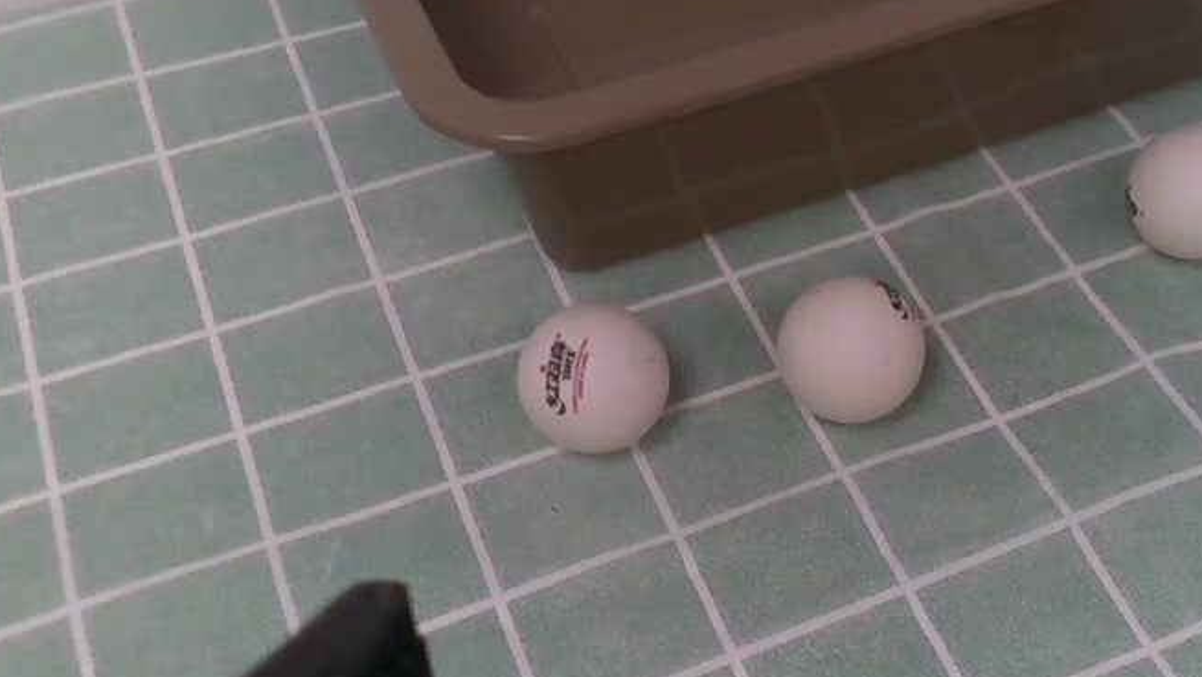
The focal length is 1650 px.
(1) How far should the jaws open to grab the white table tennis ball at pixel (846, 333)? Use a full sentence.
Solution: In reality, the white table tennis ball at pixel (846, 333) is 4cm wide.
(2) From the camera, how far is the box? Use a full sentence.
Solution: The box is at a depth of 57cm.
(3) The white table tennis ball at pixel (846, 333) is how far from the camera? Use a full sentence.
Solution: The camera is separated from the white table tennis ball at pixel (846, 333) by 43cm.
